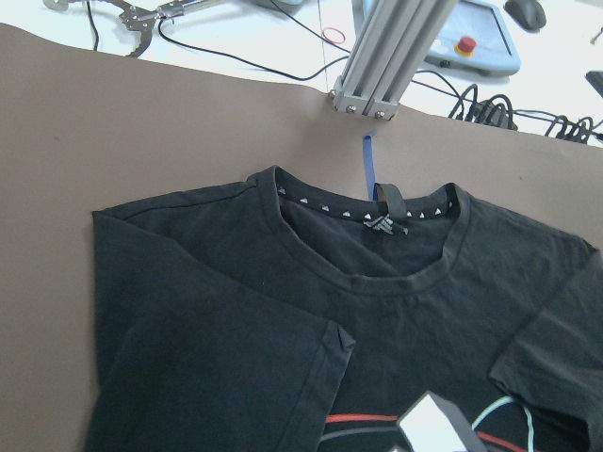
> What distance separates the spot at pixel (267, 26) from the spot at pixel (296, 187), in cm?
Around 42.4 cm
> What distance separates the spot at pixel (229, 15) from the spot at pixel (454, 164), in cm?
Around 44.2 cm
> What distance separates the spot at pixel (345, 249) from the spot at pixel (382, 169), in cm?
Around 11.4 cm
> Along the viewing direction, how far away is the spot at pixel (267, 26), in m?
Around 0.699 m
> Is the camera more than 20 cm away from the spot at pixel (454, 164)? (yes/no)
Yes
